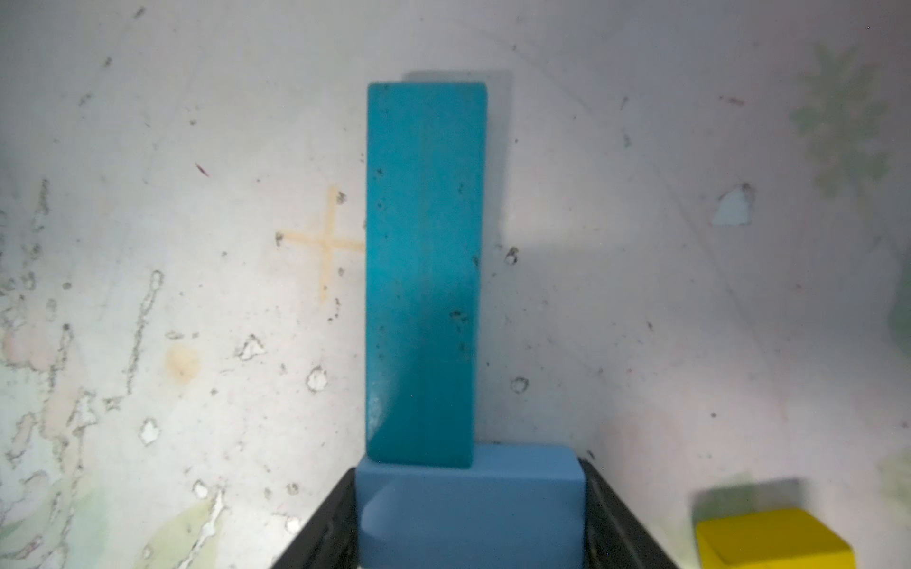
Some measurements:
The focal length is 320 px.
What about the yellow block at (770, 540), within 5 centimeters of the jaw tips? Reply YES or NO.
NO
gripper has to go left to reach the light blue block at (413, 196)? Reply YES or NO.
YES
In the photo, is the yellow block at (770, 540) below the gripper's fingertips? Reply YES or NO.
YES
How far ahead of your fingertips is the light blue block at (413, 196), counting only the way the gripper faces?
0.016 meters
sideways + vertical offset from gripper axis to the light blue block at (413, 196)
0.015 meters left, 0.072 meters up
